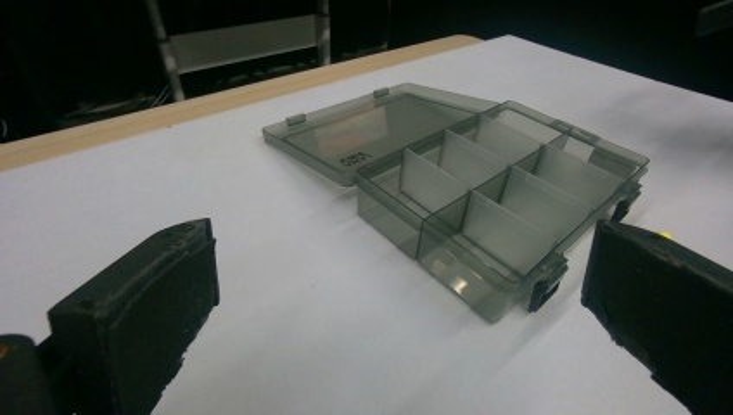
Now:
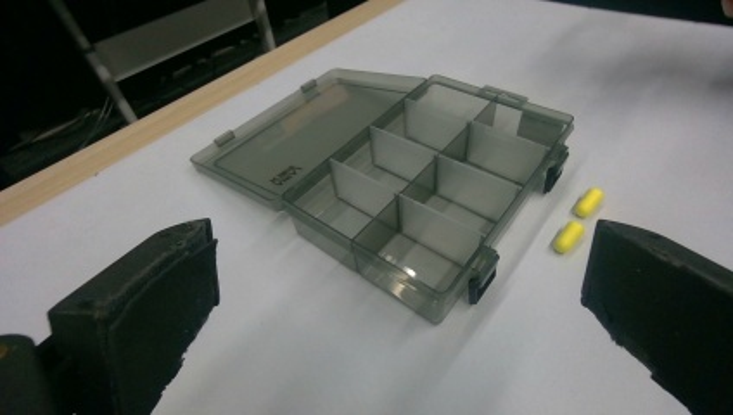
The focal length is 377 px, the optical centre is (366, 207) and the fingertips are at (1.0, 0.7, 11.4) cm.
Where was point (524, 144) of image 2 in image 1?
[598, 172]
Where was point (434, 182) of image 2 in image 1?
[500, 193]
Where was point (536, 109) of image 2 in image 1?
[610, 147]
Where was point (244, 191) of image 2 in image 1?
[313, 164]
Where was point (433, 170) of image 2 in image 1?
[503, 179]
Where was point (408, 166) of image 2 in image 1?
[477, 173]
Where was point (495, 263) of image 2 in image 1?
[562, 274]
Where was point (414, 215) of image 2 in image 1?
[482, 214]
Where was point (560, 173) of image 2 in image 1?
[628, 211]
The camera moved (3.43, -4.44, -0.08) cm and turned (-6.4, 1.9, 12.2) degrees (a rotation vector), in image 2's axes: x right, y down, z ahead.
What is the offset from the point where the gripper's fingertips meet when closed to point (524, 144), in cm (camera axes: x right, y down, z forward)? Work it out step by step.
In image 1: (598, 172)
Lens distortion: small
Corrected for the turn = (598, 172) rotated by (6.4, -1.9, -12.2) degrees = (569, 83)
Shift in y = 83 - 144 = -61 px
Pixels from centre = 83 - 207 = -124 px
Depth = (focal length · move down - pixels from centre · move ahead) / shift = (377 · (-4.44) - (-124) · (-0.08)) / (-61) = (-1673.88 - 9.92) / (-61) = -1683.8 / (-61) = 27.6 cm
Right of the camera = (x - centre x) · depth / focal length = (524 - 366) · 27.6 / 377 = 11.6 cm
Down from the camera = (y - centre y) · depth / focal length = (144 - 207) · 27.6 / 377 = -4.6 cm
Offset = (right, down, depth) - fingertips = (11.6, -4.6, 27.6) - (1.0, 0.7, 11.4) = (10.6, -5.3, 16.2) cm
If I closed now, would that point be between the fingertips? no
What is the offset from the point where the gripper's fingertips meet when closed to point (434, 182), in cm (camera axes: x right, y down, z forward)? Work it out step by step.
In image 1: (500, 193)
Lens distortion: small
Corrected for the turn = (500, 193) rotated by (6.4, -1.9, -12.2) degrees = (478, 124)
Shift in y = 124 - 182 = -58 px
Pixels from centre = 124 - 207 = -83 px
Depth = (focal length · move down - pixels from centre · move ahead) / shift = (377 · (-4.44) - (-83) · (-0.08)) / (-58) = (-1673.88 - 6.64) / (-58) = -1680.52 / (-58) = 29.0 cm
Right of the camera = (x - centre x) · depth / focal length = (434 - 366) · 29.0 / 377 = 5.2 cm
Down from the camera = (y - centre y) · depth / focal length = (182 - 207) · 29.0 / 377 = -1.9 cm
Offset = (right, down, depth) - fingertips = (5.2, -1.9, 29.0) - (1.0, 0.7, 11.4) = (4.2, -2.6, 17.6) cm
If I closed now, would that point be between the fingertips? no
